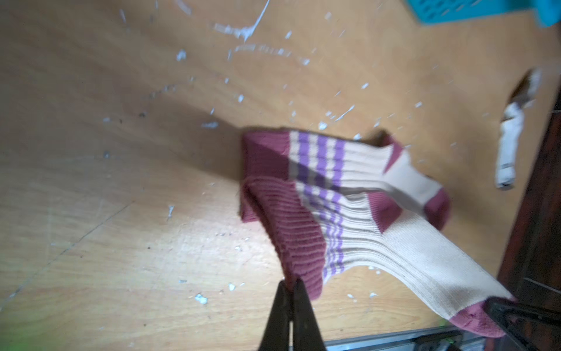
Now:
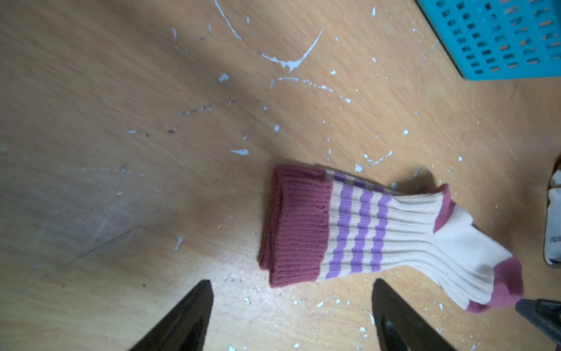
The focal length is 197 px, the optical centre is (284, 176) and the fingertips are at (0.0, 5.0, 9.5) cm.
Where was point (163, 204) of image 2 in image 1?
[149, 180]
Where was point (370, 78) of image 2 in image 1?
[326, 36]
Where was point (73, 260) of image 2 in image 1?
[84, 236]
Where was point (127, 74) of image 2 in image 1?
[87, 65]
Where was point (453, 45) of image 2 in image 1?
out of view
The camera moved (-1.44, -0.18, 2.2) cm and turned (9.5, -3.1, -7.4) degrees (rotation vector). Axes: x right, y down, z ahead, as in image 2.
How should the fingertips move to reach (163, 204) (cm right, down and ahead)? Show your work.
In image 1: (149, 180)
Lens distortion: small
With the camera's turn undone = (149, 180) rotated by (-9.5, 3.1, 7.4) degrees = (161, 196)
Disparity in y = 196 - 204 = -8 px, too small to triangulate
Estimated depth ~ 12.0 cm
Right of the camera = (x - centre x) * depth / focal length = (163 - 284) * 12.0 / 197 = -7.4 cm
Down from the camera = (y - centre y) * depth / focal length = (204 - 176) * 12.0 / 197 = 1.7 cm
From the fingertips = (right, down, depth) - fingertips = (-7.4, 1.7, 12.0) - (0.0, 5.0, 9.5) = (-7.4, -3.3, 2.5) cm
Between the fingers? no
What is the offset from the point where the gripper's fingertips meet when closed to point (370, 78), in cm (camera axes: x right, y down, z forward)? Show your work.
In image 1: (326, 36)
Lens distortion: small
With the camera's turn undone = (326, 36) rotated by (-9.5, 3.1, 7.4) degrees = (347, 85)
Disparity in x = 347 - 370 = -23 px
Pixels from centre = 347 - 284 = 63 px
Depth = (focal length * move right - pixels from centre * move ahead) / disparity = (197 * (-1.44) - 63 * 2.2) / (-23) = (-283.68 - 138.6) / (-23) = -422.28 / (-23) = 18.4 cm
Right of the camera ~ 8.0 cm
Down from the camera ~ -8.6 cm
From the fingertips = (right, down, depth) - fingertips = (8.0, -8.6, 18.4) - (0.0, 5.0, 9.5) = (8.0, -13.6, 8.9) cm
Between the fingers? no
